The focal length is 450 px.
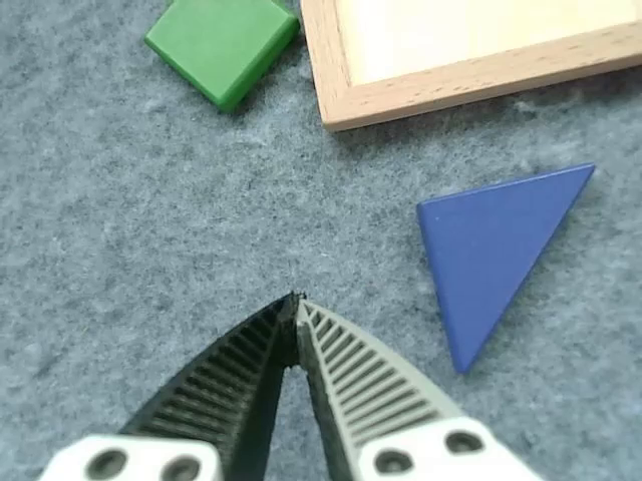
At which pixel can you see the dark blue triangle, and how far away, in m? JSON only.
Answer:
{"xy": [492, 246], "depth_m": 0.118}

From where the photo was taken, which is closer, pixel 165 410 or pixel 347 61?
pixel 165 410

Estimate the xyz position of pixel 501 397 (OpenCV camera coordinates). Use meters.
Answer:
(0.049, 0.042, 0.124)

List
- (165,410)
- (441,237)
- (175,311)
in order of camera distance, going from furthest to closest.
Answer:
(175,311), (441,237), (165,410)

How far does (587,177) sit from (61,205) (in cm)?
15.7

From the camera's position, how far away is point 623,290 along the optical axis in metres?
0.121

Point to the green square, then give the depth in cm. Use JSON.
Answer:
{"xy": [223, 39], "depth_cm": 13.5}

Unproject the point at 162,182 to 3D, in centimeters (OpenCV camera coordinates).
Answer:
(-5.1, -1.9, 14.5)

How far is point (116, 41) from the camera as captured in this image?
0.151 m

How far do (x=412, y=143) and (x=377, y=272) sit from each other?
0.039m

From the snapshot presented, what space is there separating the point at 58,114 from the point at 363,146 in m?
0.103

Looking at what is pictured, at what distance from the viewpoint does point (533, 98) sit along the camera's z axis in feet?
0.419

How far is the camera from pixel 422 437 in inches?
2.81

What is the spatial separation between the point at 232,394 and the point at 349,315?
5.1 centimetres

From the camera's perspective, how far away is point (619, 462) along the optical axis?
0.386 ft

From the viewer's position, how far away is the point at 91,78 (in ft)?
0.498

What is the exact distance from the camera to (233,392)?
3.51 inches

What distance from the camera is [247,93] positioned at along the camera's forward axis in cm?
14.2

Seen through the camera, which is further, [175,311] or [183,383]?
[175,311]
